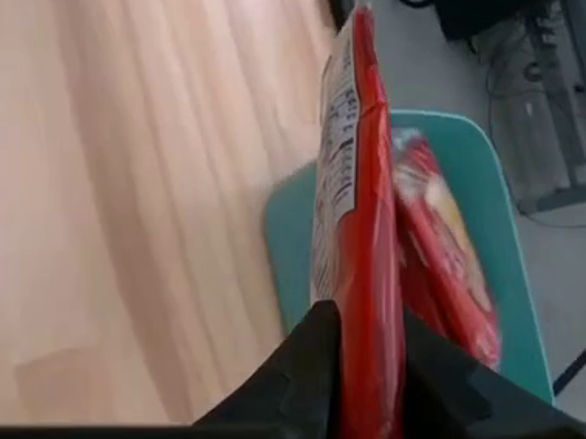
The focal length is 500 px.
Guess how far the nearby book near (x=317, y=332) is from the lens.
The camera can't see the nearby book from here.
Find the distance between the basket near (x=286, y=238) and the camera.
36.3 centimeters
